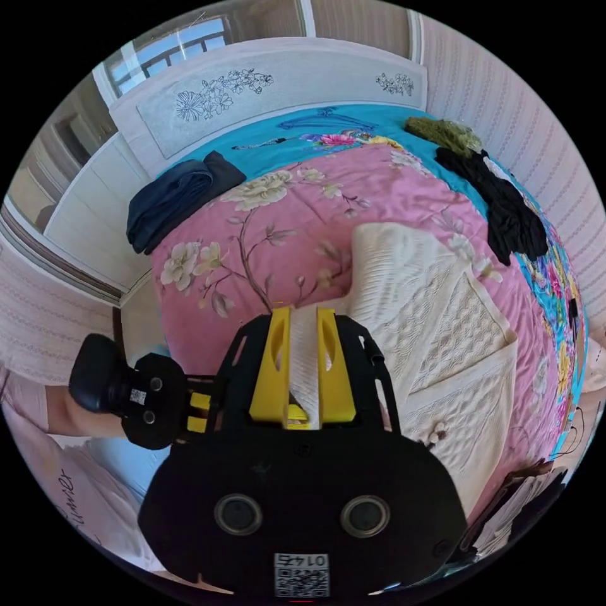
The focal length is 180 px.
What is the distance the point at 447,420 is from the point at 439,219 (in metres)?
0.428

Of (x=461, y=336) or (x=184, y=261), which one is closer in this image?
(x=461, y=336)

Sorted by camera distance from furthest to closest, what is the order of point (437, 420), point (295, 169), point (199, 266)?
1. point (295, 169)
2. point (199, 266)
3. point (437, 420)

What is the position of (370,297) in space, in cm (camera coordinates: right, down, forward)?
(10.7, -2.2, 27.4)

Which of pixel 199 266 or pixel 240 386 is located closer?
pixel 240 386

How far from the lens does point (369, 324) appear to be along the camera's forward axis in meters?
0.262

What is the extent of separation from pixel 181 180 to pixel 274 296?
0.394 metres

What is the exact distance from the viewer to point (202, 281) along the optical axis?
1.050ft

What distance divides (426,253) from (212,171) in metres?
0.599

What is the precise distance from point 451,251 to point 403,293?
0.597 ft

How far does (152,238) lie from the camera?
1.215ft

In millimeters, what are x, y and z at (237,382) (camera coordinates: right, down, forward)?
(-29, 31, 69)

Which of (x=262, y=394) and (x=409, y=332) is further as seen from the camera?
(x=409, y=332)

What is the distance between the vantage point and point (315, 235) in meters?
0.331

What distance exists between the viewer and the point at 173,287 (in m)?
0.332

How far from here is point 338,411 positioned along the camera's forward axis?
6.0 centimetres

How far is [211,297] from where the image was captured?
0.306 metres

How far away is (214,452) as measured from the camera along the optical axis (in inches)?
1.59

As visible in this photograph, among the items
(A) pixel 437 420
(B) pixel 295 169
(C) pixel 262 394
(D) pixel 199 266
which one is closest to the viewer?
(C) pixel 262 394

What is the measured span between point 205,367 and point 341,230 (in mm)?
363

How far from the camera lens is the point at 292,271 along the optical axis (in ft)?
1.007

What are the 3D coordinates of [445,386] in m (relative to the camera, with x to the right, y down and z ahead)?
(0.246, 0.133, 0.234)

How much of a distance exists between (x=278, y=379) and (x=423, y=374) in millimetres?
278
